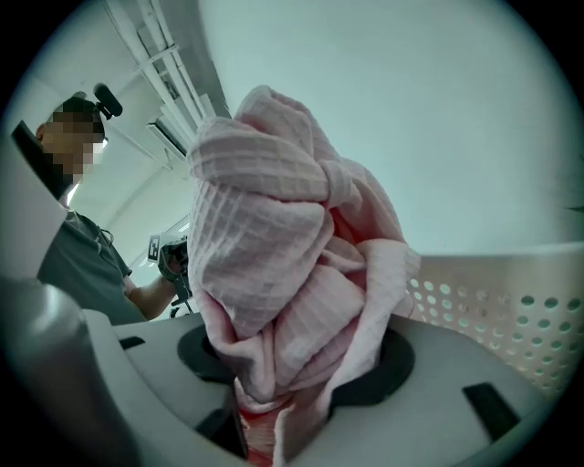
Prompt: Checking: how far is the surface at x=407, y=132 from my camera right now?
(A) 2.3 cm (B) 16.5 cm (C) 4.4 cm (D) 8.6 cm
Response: B

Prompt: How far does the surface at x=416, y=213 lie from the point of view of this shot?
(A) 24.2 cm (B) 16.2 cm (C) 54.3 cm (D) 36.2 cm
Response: A

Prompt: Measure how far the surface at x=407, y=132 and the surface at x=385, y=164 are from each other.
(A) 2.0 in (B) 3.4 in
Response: B

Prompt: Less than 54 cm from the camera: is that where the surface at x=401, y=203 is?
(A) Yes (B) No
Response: A

